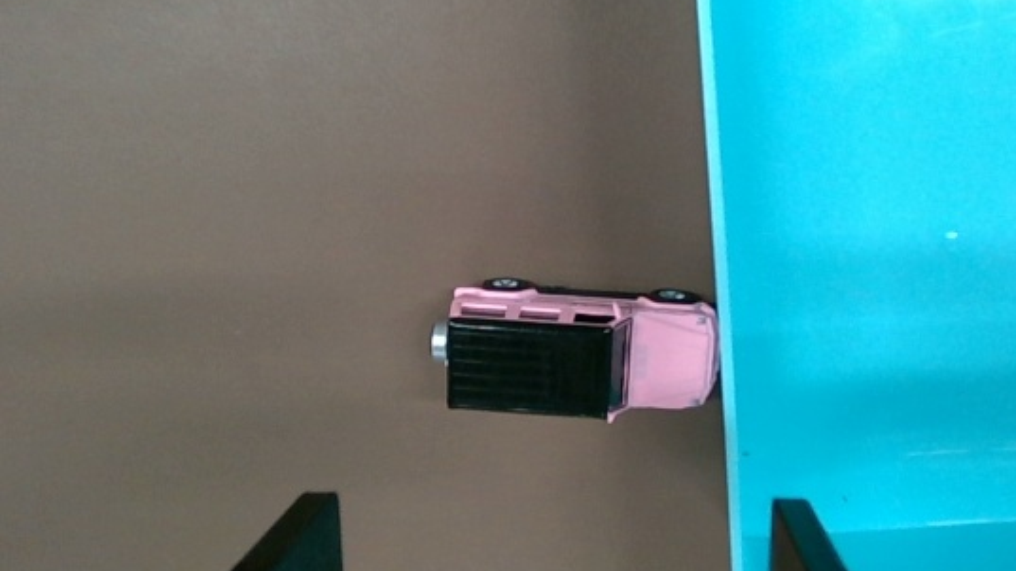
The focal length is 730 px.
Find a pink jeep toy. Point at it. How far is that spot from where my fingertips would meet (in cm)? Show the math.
Where the fingertips would meet: at (561, 511), depth ~ 16.4 cm
Pink jeep toy: at (523, 346), depth ~ 29.8 cm
Ahead = object depth - fingertip depth = 29.8 - 16.4 = 13.4 cm
Right of the fingertips ~ -2.5 cm
Down from the fingertips ~ -1.8 cm
Straight-line distance = sqrt(ahead**2 + right**2 + down**2) = sqrt(13.4**2 + (-2.5)**2 + (-1.8)**2) = 13.7 cm
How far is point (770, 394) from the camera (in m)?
0.330
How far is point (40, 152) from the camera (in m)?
0.312
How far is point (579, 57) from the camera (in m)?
0.303
